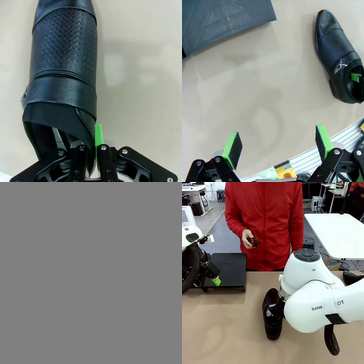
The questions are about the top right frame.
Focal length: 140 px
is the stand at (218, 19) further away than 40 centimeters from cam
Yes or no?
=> No
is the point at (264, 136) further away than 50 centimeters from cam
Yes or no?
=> No
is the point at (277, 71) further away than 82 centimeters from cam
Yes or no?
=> No
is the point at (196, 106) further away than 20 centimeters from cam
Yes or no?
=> Yes
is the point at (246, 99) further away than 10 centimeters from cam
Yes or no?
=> Yes
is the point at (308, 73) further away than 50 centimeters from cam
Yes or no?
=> No
